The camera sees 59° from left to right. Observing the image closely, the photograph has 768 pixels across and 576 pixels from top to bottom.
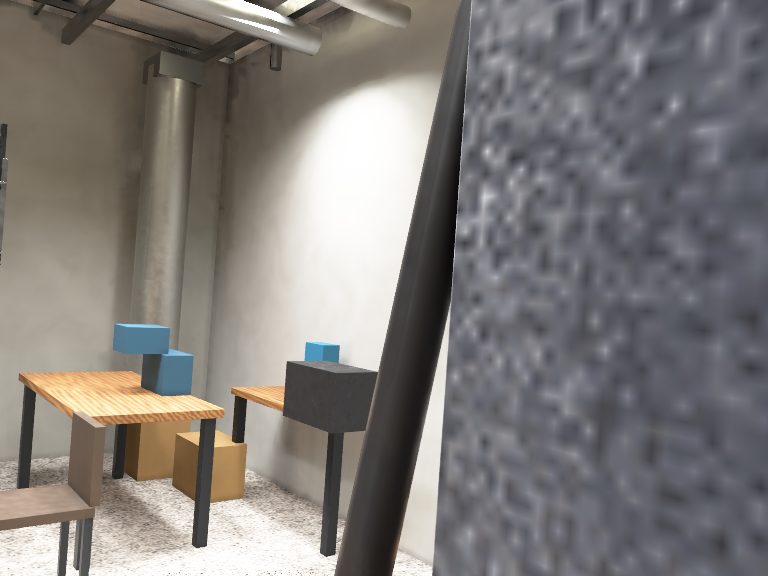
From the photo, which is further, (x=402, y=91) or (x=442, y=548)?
(x=402, y=91)

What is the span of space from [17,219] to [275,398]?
237.8 centimetres

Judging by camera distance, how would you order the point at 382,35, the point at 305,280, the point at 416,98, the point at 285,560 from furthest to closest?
the point at 305,280, the point at 382,35, the point at 416,98, the point at 285,560

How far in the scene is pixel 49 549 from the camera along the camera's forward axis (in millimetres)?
3335

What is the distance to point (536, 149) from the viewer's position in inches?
9.57

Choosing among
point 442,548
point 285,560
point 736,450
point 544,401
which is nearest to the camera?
point 736,450

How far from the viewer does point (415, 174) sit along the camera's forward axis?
3.745 metres

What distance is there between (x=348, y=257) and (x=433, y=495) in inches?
60.22

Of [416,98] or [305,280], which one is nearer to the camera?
[416,98]

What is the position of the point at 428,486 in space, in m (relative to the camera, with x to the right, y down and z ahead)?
(0.232, 1.033, 3.509)

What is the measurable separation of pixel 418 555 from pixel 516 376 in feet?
11.707

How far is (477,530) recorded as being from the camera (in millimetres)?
254

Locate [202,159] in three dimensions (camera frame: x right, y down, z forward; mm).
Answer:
(-1517, -1074, 5637)

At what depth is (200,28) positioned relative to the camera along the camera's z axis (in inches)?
197.05

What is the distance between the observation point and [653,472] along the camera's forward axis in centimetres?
20.1

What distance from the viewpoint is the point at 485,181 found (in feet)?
0.859

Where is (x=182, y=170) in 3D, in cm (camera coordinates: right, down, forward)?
(-149.4, -87.1, 500.1)

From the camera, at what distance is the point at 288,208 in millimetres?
4821

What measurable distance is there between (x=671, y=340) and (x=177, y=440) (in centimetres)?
463.8

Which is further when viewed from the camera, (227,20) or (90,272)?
(90,272)

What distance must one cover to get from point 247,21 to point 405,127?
1119 mm

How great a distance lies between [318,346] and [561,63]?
12.648 feet

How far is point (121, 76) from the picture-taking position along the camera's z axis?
5209mm
